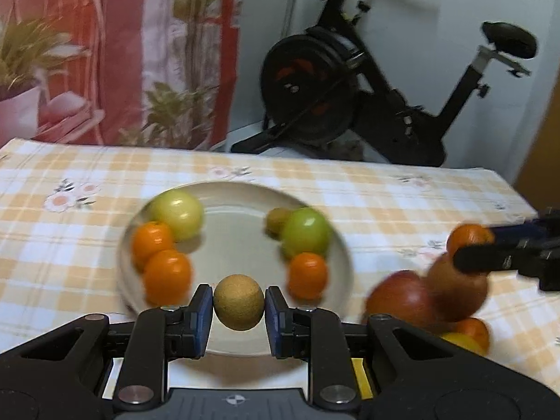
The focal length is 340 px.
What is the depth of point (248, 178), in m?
0.420
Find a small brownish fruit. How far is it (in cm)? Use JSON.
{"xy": [277, 220], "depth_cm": 32.0}
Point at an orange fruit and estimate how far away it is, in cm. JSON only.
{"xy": [469, 236], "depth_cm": 18.5}
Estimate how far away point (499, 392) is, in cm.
4.8
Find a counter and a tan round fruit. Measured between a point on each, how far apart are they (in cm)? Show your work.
Counter: pixel (14, 232), depth ≈ 29.8 cm
Tan round fruit: pixel (238, 308), depth ≈ 14.0 cm
Offset in the image plane ≈ 22.8 cm
Depth offset = 29.8 - 14.0 = 15.8 cm
Distance = √(offset in the image plane² + depth offset²) = √(22.8² + 15.8²) = 27.7 cm
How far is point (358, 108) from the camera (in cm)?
126.5
